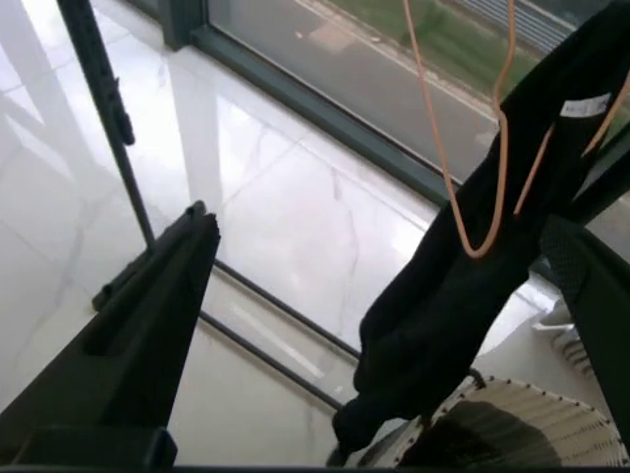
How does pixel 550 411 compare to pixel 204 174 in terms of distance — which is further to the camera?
pixel 204 174

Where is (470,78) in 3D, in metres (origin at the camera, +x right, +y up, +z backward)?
(0.419, 0.425, -1.110)

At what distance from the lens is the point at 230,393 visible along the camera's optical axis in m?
1.04

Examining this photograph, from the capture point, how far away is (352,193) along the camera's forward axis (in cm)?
133.6

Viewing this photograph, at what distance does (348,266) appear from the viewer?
1222 millimetres

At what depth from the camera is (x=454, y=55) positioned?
1096 mm

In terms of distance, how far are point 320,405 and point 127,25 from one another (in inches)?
55.55

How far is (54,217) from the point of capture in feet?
3.90

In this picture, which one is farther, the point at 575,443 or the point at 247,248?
the point at 247,248

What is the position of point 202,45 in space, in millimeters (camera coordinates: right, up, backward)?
(-385, 663, -1501)

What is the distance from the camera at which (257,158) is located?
4.431 feet

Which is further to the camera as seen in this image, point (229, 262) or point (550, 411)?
point (229, 262)

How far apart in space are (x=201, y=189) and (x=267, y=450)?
2.388ft

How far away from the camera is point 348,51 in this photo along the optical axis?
1285mm

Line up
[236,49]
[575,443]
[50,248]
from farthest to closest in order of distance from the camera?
[236,49]
[50,248]
[575,443]

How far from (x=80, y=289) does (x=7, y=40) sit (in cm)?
91.6

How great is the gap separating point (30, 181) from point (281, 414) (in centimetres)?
93.1

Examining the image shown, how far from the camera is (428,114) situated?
1.26 m

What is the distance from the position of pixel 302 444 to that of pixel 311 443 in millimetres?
22

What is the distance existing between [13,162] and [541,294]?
1.58 metres

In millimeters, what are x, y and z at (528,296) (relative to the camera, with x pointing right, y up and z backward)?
(644, -180, -1233)

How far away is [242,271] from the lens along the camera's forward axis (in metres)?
1.18

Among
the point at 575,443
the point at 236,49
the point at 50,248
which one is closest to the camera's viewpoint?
the point at 575,443
